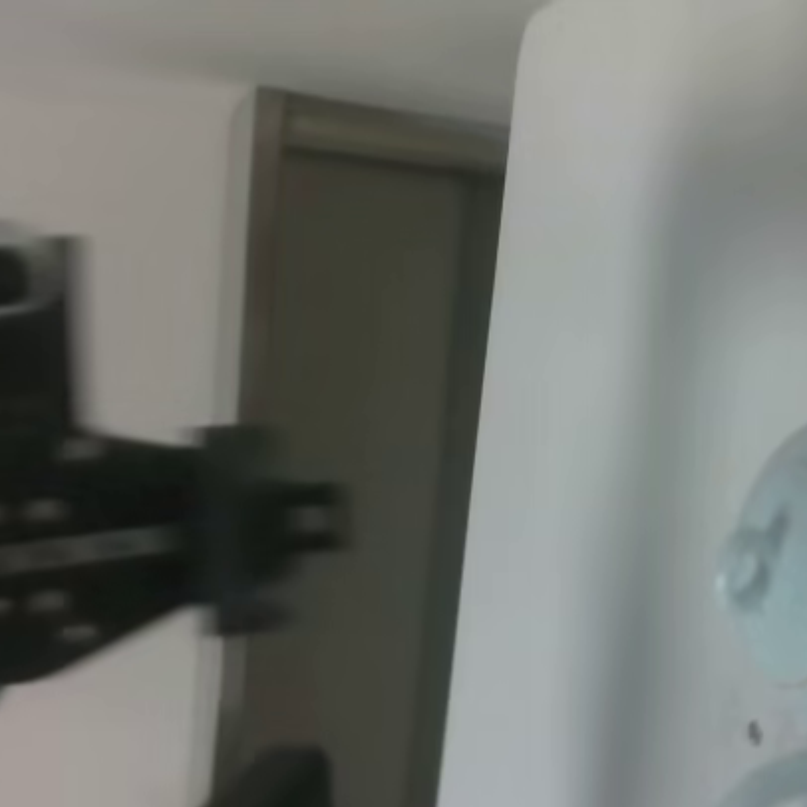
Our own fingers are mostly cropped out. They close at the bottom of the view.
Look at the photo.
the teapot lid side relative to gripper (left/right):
Right
